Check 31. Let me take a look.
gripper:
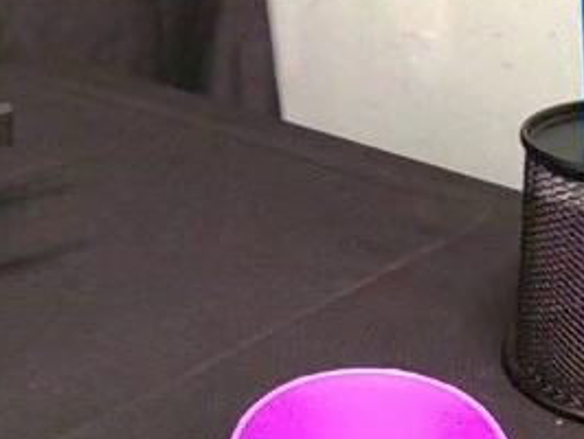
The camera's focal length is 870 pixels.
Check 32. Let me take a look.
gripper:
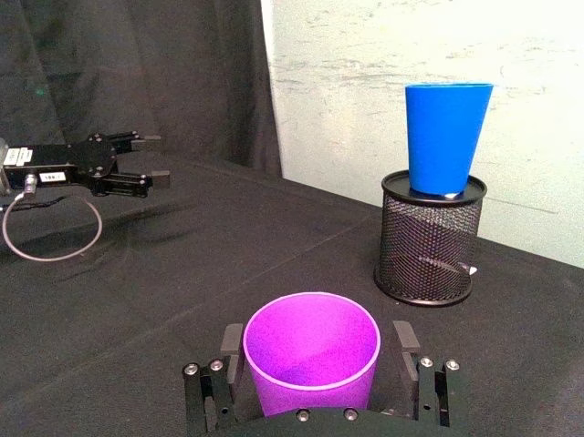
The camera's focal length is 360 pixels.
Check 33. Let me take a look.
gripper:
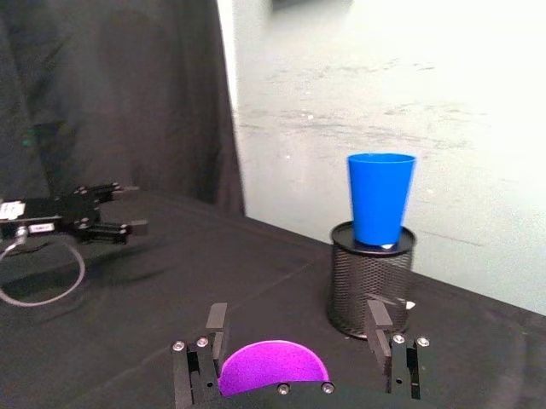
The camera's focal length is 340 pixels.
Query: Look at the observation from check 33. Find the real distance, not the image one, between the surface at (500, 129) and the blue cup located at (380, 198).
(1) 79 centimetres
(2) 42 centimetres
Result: 2
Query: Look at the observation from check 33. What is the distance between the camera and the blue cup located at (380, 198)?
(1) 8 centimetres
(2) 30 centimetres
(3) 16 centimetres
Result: 2
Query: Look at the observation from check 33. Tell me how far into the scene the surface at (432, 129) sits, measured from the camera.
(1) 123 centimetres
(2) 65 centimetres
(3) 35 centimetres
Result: 2
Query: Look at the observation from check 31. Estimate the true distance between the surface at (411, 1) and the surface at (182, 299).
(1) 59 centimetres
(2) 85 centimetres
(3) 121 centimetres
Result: 1
